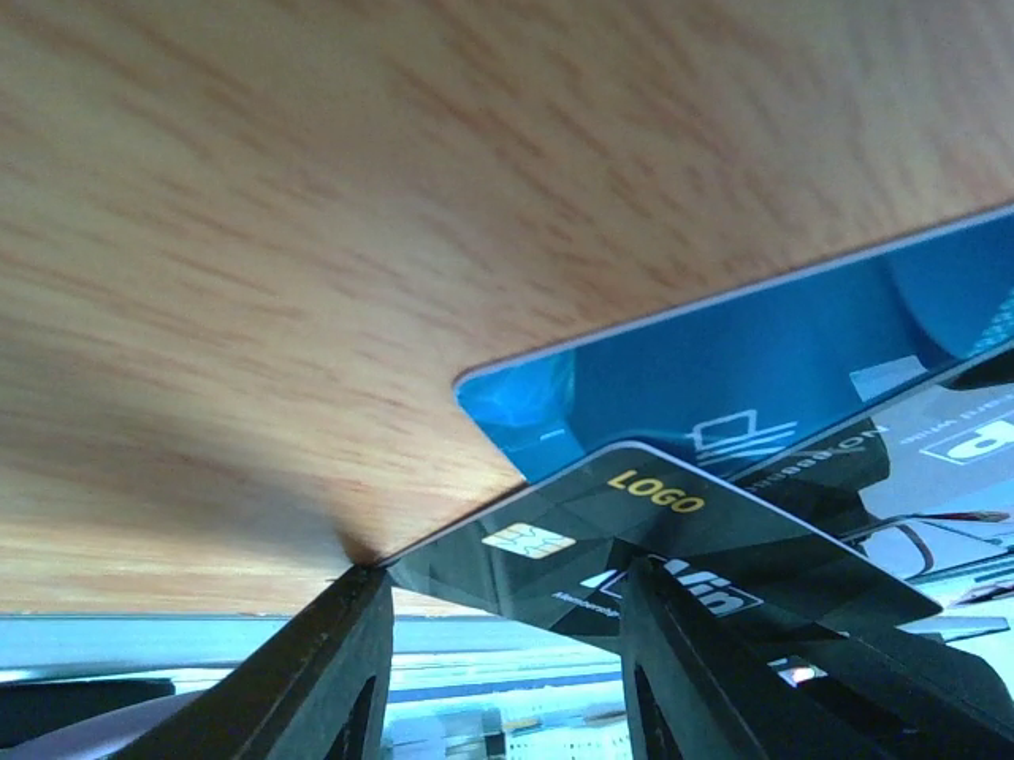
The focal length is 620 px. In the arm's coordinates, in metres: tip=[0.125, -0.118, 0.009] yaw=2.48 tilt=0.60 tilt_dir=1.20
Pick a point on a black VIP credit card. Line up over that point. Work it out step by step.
Black VIP credit card: pixel (544, 558)
Spot straight below the gripper: (503, 580)
Offset right in the image ≈ 0.007 m
Offset up in the image ≈ 0.008 m
Image right, in the arm's axes = (cos(yaw), sin(yaw)) = (cos(2.48), sin(2.48)) = (-0.789, 0.614)
Image up, in the arm's axes = (-sin(yaw), cos(yaw)) = (-0.614, -0.789)
Move = offset right · image right + offset up · image up = 0.007 · (-0.789, 0.614) + 0.008 · (-0.614, -0.789) = (-0.010, -0.002) m
New position = tip + move = (0.125, -0.118) + (-0.010, -0.002) = (0.115, -0.120) m
Distance to move = √((-0.010)² + (-0.002)²) = 0.010 m
Lined up before the move (within 0.02 m)? 0.010 < 0.02, so yes
